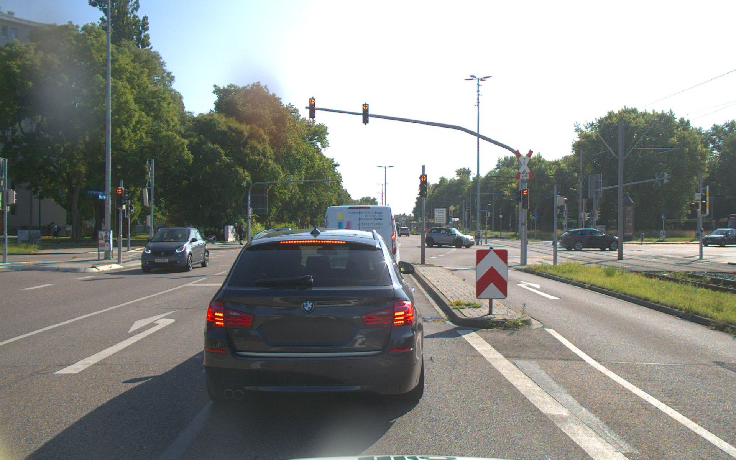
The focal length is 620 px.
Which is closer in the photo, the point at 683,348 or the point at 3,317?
the point at 683,348

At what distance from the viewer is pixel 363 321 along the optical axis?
14.8 feet

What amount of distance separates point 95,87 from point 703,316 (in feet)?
153

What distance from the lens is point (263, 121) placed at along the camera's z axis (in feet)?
207

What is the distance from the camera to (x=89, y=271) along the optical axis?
73.5 ft

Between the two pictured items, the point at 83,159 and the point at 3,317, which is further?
the point at 83,159

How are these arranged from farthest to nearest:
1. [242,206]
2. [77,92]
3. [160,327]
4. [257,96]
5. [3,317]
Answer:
[257,96], [242,206], [77,92], [3,317], [160,327]

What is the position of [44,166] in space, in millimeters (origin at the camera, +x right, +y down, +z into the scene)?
(-29095, -5052, 54646)

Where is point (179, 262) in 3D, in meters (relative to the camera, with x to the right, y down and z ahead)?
(-7.05, 1.26, 22.44)

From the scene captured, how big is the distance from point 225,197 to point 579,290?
146 ft

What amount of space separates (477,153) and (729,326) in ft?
151

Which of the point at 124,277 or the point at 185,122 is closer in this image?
the point at 124,277

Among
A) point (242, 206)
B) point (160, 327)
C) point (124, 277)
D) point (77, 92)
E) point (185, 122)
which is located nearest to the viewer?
point (160, 327)

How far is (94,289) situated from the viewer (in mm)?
15986

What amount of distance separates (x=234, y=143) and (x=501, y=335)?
5209cm

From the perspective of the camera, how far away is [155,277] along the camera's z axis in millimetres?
19863

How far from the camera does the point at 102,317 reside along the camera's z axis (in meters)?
10.6

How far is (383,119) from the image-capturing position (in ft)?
88.1

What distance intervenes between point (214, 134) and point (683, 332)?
5249cm

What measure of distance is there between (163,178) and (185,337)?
51671 millimetres

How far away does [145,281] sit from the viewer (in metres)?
18.2

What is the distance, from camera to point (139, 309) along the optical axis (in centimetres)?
1178

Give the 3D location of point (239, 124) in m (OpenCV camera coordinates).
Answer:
(-13.61, -9.83, 62.35)
